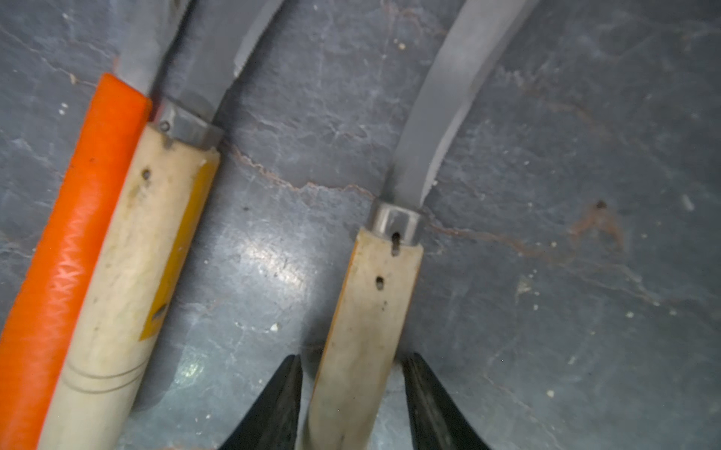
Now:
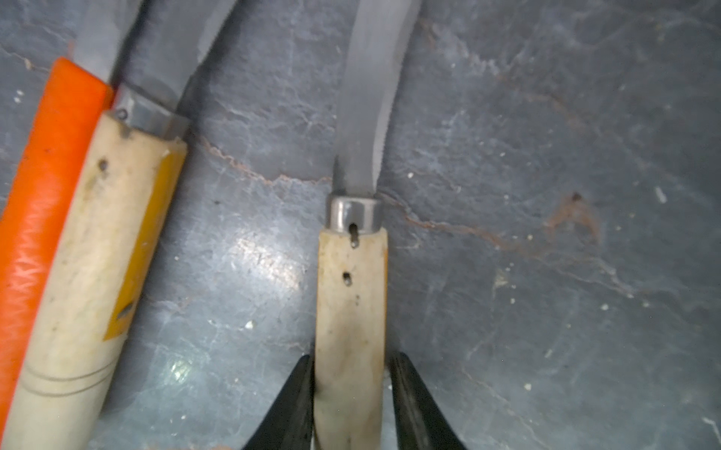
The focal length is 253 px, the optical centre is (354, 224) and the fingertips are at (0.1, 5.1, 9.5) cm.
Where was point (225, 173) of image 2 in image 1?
[254, 181]
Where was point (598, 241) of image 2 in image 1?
[622, 249]
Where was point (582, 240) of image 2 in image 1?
[606, 248]
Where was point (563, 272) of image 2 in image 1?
[587, 279]
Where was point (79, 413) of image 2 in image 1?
[114, 409]
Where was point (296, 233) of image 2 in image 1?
[322, 238]
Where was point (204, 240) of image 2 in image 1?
[233, 245]
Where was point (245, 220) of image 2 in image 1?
[272, 226]
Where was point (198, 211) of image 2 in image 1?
[228, 217]
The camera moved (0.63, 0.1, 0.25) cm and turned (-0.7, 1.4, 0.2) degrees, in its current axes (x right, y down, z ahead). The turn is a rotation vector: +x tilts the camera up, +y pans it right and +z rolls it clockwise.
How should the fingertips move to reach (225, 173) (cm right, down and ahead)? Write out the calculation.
In image 1: (254, 181)
Lens distortion: small
Corrected for the turn = (254, 181) rotated by (0.7, -1.4, -0.2) degrees = (246, 178)
Disparity in x = 246 - 225 = 21 px
Pixels from centre = 246 - 354 = -108 px
Depth = (focal length · move right - pixels from centre · move ahead) / disparity = (253 · 0.63 - (-108) · 0.25) / 21 = (159.39 - (-27)) / 21 = 186.39 / 21 = 8.9 cm
Right of the camera = (x - centre x) · depth / focal length = (225 - 354) · 8.9 / 253 = -4.5 cm
Down from the camera = (y - centre y) · depth / focal length = (173 - 224) · 8.9 / 253 = -1.8 cm
From the fingertips = (right, down, depth) - fingertips = (-4.5, -1.8, 8.9) - (0.1, 5.1, 9.5) = (-4.6, -6.9, -0.6) cm
Would the fingertips close on that exact spot? no
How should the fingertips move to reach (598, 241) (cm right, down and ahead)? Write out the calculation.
In image 1: (622, 249)
Lens distortion: small
Corrected for the turn = (622, 249) rotated by (0.7, -1.4, -0.2) degrees = (609, 244)
Disparity in x = 609 - 598 = 11 px
Pixels from centre = 609 - 354 = 255 px
Depth = (focal length · move right - pixels from centre · move ahead) / disparity = (253 · 0.63 - 255 · 0.25) / 11 = (159.39 - 63.75) / 11 = 95.64 / 11 = 8.7 cm
Right of the camera = (x - centre x) · depth / focal length = (598 - 354) · 8.7 / 253 = 8.4 cm
Down from the camera = (y - centre y) · depth / focal length = (241 - 224) · 8.7 / 253 = 0.6 cm
From the fingertips = (right, down, depth) - fingertips = (8.4, 0.6, 8.7) - (0.1, 5.1, 9.5) = (8.3, -4.5, -0.8) cm
Would the fingertips close on that exact spot? no
